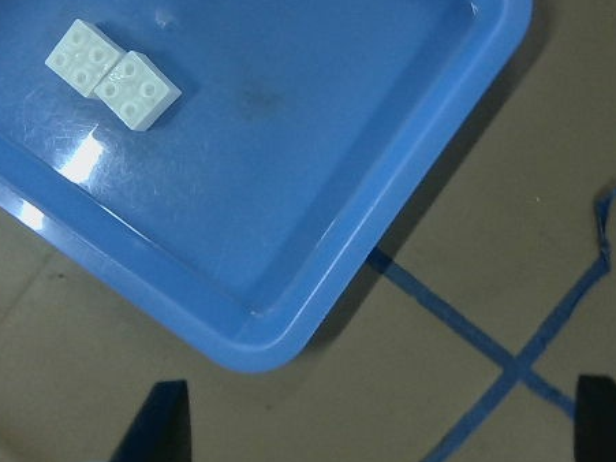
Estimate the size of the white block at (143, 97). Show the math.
Actual size: about 3.5 cm
Opposite edges: (113, 69), (161, 114)
Size in pixels = sqrt((161 - 113)^2 + (114 - 69)^2) = 66 px
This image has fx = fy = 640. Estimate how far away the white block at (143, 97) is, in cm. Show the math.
Depth = focal length * actual size / size in pixels = 640 * 3.5 / 66 = 33.9 cm
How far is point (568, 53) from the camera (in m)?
0.345
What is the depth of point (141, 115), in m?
0.353
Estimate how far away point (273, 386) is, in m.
0.369
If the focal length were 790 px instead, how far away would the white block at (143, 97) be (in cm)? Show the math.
Depth = focal length * actual size / size in pixels = 790 * 3.5 / 66 = 41.9 cm
